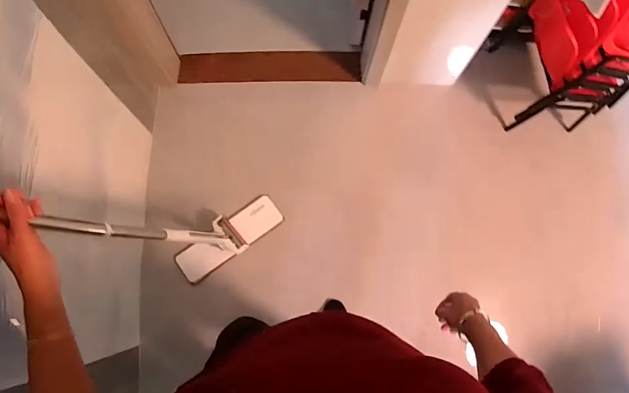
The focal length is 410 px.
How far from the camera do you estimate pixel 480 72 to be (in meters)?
1.61

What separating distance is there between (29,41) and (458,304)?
0.97 m

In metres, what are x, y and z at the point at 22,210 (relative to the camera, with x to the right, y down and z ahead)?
(-0.306, 0.025, 0.349)

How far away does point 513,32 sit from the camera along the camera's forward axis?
150.1 centimetres

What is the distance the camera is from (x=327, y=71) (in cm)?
160.3

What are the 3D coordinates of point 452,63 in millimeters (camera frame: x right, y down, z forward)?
(557, -510, 1490)

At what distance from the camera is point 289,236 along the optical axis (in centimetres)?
145.3

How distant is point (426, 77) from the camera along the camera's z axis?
5.230 ft

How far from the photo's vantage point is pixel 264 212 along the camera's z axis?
1.46 meters

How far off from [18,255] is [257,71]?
1.37 metres

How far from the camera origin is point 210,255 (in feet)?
4.60

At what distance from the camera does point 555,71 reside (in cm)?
118.4

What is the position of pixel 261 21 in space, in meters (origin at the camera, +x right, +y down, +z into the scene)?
(-0.217, -0.741, 1.603)

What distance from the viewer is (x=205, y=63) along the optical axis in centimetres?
157.8
